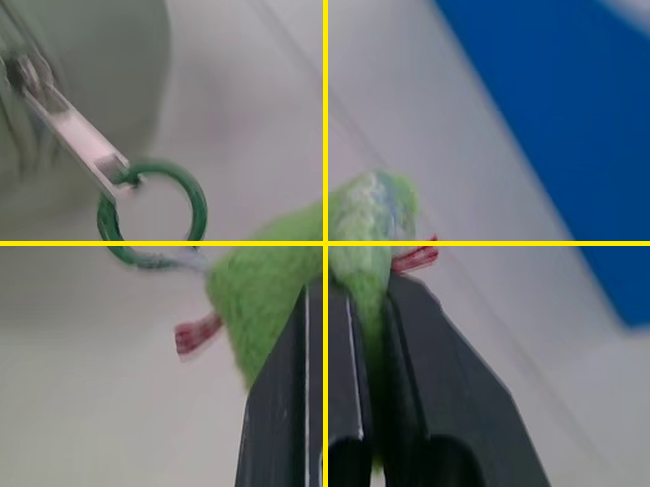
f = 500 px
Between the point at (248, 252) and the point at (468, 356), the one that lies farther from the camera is the point at (248, 252).
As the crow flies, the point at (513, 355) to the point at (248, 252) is twenty-one centimetres.
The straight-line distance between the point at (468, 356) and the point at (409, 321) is one centimetre.
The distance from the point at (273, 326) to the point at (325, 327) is three centimetres.
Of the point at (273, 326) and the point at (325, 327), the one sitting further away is the point at (273, 326).
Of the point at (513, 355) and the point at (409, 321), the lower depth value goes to the point at (409, 321).
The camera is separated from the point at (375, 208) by nine centimetres.
